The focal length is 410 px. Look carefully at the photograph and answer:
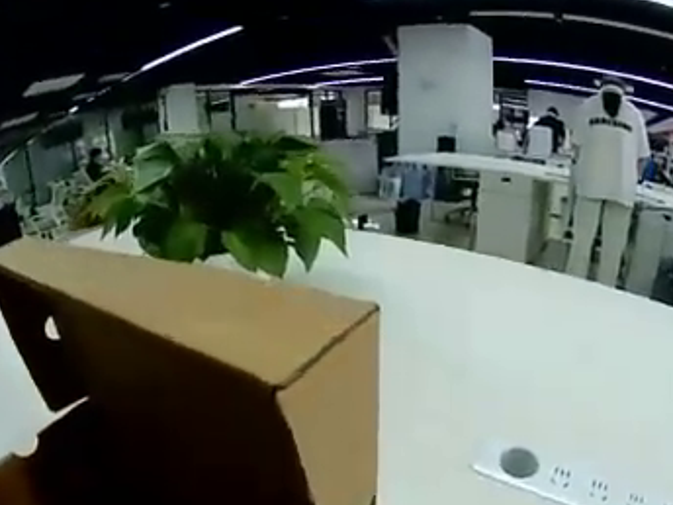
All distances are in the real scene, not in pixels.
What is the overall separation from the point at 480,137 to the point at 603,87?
10.395 feet

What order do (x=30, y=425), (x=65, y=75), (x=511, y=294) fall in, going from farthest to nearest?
1. (x=65, y=75)
2. (x=511, y=294)
3. (x=30, y=425)

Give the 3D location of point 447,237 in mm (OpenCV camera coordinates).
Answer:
(1016, -157, 3742)

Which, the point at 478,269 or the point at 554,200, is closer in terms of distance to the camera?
the point at 478,269

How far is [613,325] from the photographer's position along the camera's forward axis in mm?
582

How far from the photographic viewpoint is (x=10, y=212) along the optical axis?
202.7cm

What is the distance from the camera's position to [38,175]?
5.234 meters

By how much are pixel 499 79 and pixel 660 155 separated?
2657mm

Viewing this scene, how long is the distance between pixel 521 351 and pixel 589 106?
2230mm

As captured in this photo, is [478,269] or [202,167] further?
[478,269]

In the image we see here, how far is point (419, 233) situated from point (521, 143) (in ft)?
7.503

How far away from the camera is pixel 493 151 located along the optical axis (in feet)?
16.634

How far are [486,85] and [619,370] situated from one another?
210.97 inches

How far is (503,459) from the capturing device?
335 mm

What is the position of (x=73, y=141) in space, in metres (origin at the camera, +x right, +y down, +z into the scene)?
(-4.103, -1.998, 5.480)

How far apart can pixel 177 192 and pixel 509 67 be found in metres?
6.551

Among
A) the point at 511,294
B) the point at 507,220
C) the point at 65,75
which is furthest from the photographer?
the point at 65,75

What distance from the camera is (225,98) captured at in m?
6.062

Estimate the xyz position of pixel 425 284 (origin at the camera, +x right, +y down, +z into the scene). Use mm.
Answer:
(164, 57, 751)

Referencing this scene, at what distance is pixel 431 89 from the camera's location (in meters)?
5.100

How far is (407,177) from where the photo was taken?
161.60 inches

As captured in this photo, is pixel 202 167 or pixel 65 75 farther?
pixel 65 75

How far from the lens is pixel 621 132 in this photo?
194.1 centimetres
